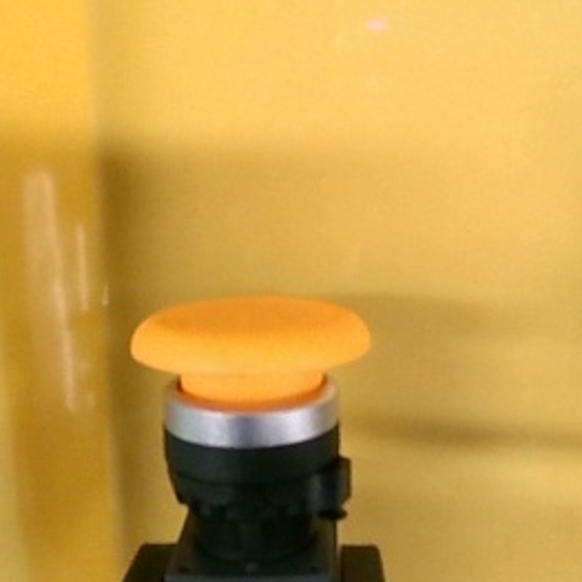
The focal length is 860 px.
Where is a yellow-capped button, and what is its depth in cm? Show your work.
Position in the image: (253, 355)
Opposite edges: (133, 352), (364, 352)
Size in the image = 364 − 133 = 231 px
Real size ≈ 3.7 cm
Distance = focal length × real size / size in the image = 860 × 3.7 / 231 = 13.8 cm
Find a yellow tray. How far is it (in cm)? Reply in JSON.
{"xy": [483, 58], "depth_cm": 16.3}
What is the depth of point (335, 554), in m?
0.137
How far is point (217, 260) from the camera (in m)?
0.181
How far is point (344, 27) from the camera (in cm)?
16.3
